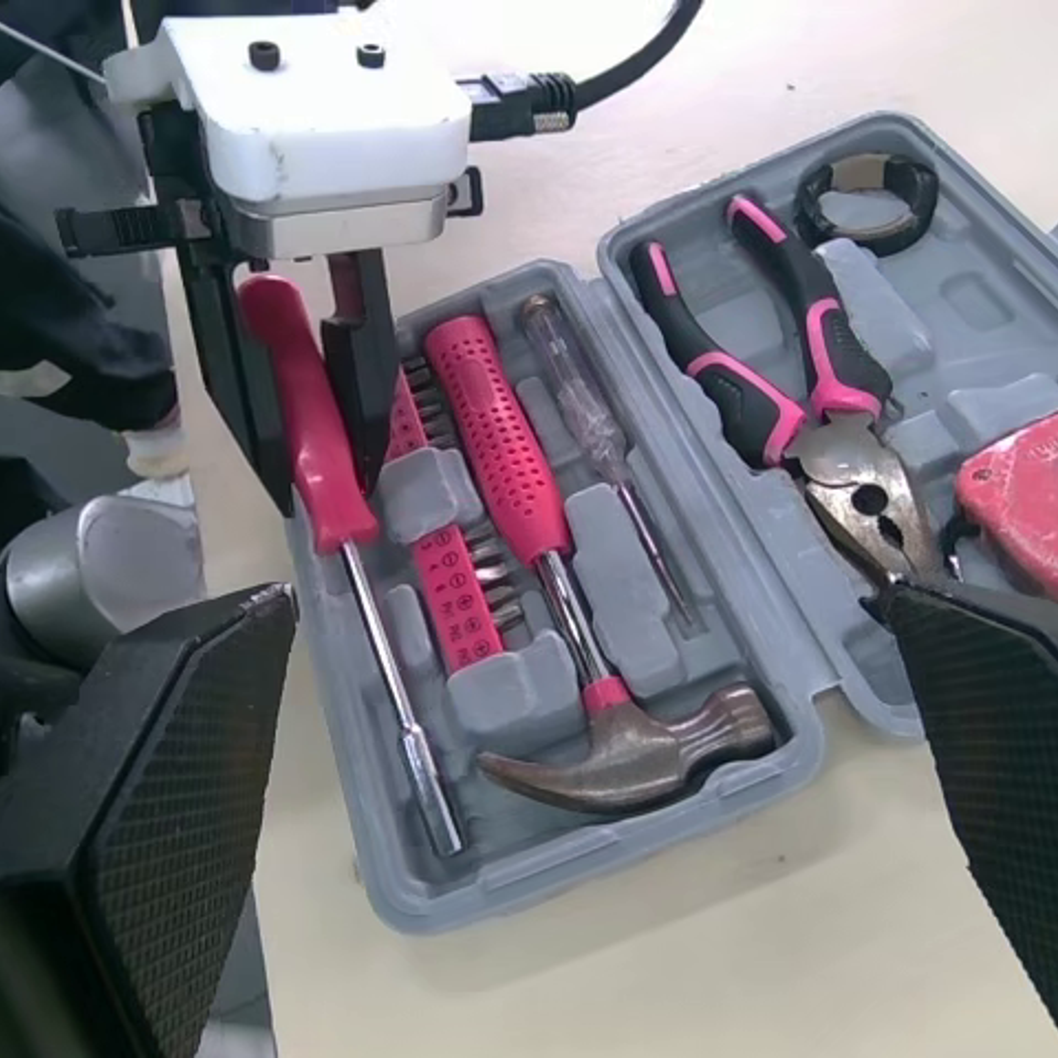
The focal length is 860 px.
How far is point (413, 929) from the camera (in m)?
0.20
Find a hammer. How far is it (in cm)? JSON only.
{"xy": [642, 761], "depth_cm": 21.0}
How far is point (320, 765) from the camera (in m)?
0.24
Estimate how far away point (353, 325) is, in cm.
22.4
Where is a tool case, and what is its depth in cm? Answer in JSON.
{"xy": [1028, 314], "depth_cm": 24.8}
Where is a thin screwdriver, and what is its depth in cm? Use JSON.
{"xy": [587, 417], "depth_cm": 26.4}
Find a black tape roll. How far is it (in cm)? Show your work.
Position in the image: (895, 175)
Edge pixels: (798, 192), (934, 210)
Size in the image = sqrt((934 - 798)**2 + (210 - 192)**2) = 137 px
Actual size ~ 4.3 cm
Distance = focal length * actual size / size in the image = 860 * 4.3 / 137 = 27.0 cm
